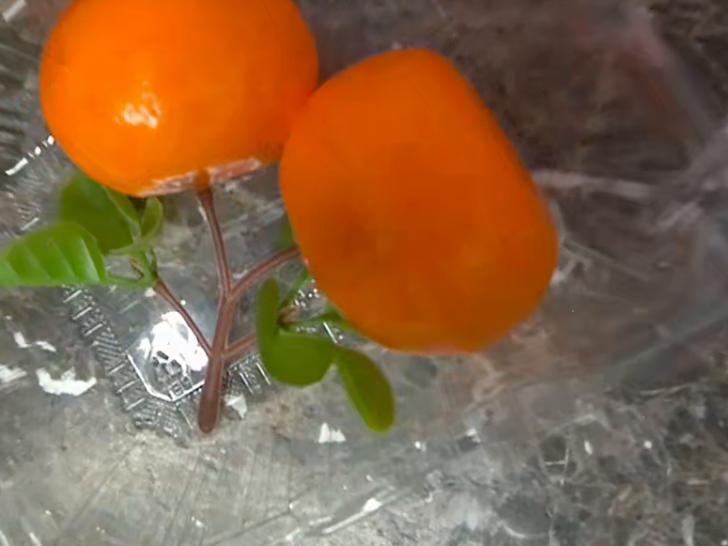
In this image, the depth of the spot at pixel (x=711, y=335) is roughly 0.19 meters.
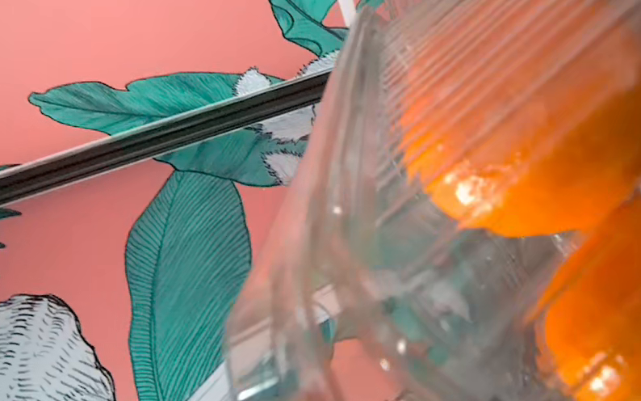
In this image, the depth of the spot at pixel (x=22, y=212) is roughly 0.91 meters.
